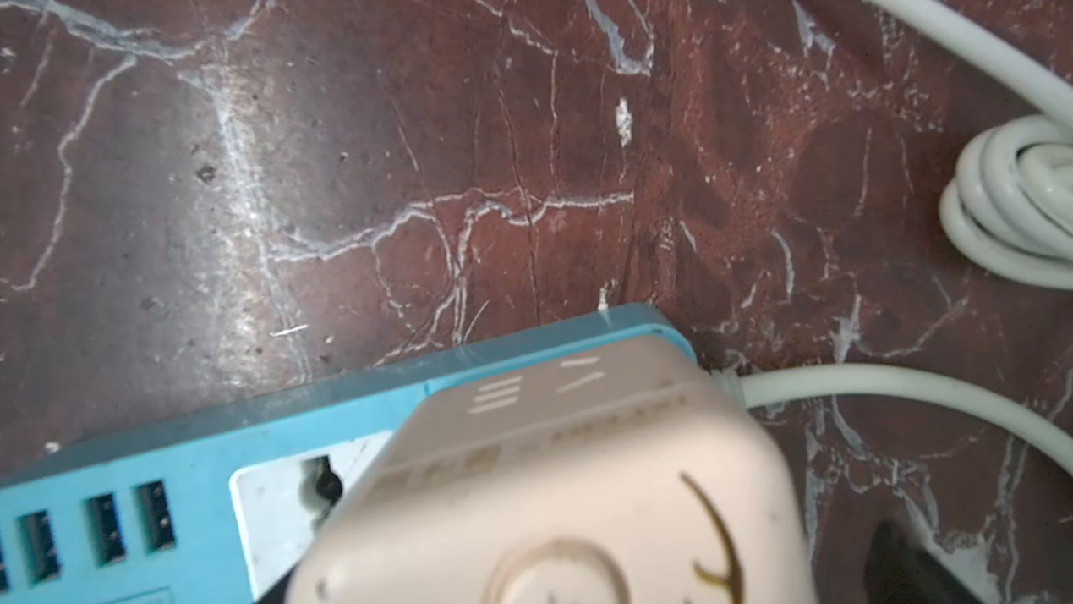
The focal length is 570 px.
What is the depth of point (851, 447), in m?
0.158
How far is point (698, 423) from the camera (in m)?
0.064
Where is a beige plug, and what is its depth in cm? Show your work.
Position in the image: (551, 578)
Endpoints: (316, 538), (802, 538)
Span in pixels = 802 − 316 = 486 px
Physical span ≈ 5.3 cm
Distance = focal length × physical span / span in pixels = 570 × 5.3 / 486 = 6.2 cm
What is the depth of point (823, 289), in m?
0.157
